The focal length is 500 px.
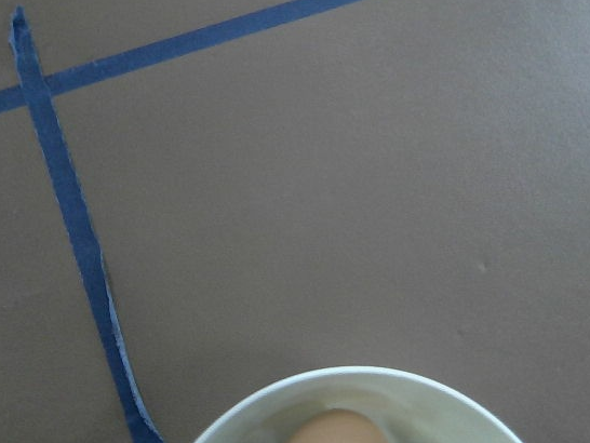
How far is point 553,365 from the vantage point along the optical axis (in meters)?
0.19

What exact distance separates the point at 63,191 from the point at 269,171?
8.1cm

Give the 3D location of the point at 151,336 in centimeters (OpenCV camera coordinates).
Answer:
(-5.3, 4.2, 18.5)

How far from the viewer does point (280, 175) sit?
8.11 inches

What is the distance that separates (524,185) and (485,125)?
0.03m

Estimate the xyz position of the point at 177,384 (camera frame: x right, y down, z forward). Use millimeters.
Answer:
(-42, 59, 181)

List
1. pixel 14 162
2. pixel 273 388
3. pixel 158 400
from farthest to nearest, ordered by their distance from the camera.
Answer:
1. pixel 14 162
2. pixel 158 400
3. pixel 273 388

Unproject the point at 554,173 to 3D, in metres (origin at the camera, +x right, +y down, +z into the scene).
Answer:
(0.111, -0.021, 0.214)

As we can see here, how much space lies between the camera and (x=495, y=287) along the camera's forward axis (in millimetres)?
198

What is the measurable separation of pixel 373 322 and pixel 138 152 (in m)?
0.12

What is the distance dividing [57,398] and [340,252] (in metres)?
0.12

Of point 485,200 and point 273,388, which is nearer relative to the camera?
point 273,388

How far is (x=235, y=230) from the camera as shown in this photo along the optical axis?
0.651 ft

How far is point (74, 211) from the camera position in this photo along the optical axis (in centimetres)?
19.7

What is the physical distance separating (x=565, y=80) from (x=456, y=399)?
0.16 m

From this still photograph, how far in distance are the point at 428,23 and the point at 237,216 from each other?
126 mm

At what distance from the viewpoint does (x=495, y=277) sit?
20.0 centimetres

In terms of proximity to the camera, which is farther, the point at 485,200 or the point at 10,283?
the point at 485,200

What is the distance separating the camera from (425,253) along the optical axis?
20.1cm

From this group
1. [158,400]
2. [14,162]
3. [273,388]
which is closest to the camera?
[273,388]

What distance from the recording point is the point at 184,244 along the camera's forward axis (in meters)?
0.20

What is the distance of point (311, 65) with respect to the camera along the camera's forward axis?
0.726 ft
